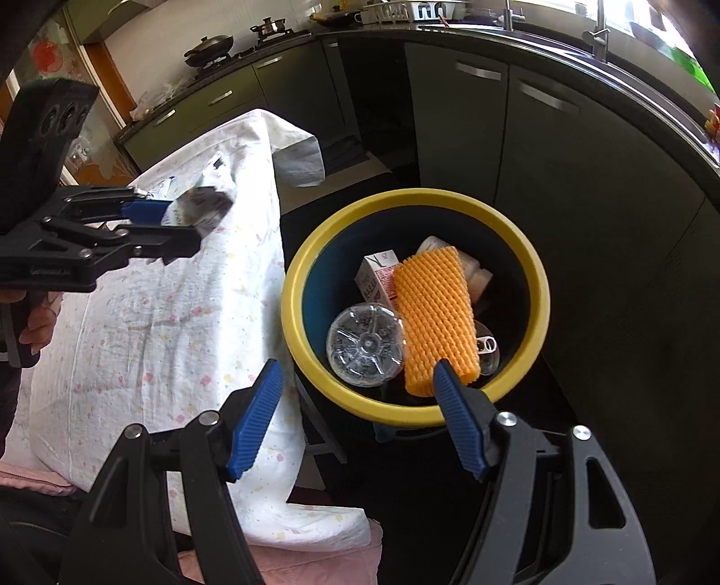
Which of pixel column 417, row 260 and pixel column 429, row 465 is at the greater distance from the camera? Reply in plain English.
Pixel column 429, row 465 sits farther back.
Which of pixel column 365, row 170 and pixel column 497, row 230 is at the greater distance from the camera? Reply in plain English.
Pixel column 365, row 170 sits farther back.
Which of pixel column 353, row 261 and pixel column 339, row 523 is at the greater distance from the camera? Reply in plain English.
Pixel column 353, row 261 sits farther back.
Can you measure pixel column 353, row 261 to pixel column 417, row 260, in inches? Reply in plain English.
Just about 3.1 inches.
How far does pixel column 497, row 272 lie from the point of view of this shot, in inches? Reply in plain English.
That's 9.9 inches.
